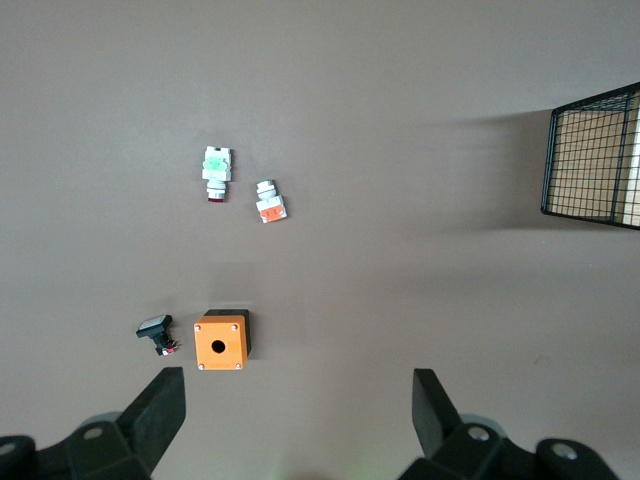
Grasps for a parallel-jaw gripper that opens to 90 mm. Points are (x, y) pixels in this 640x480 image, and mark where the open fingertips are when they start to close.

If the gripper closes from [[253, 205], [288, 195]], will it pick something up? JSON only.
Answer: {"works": true}

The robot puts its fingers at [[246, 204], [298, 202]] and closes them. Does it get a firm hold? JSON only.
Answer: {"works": true}

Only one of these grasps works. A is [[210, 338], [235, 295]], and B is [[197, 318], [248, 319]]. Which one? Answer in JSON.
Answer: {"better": "B", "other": "finger_hits_object"}

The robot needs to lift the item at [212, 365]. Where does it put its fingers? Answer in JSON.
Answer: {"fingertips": [[195, 318], [250, 322]]}

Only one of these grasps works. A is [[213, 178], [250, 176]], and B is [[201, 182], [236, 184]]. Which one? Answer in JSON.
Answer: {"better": "B", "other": "finger_hits_object"}

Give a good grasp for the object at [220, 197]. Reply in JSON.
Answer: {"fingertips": [[201, 174], [237, 177]]}

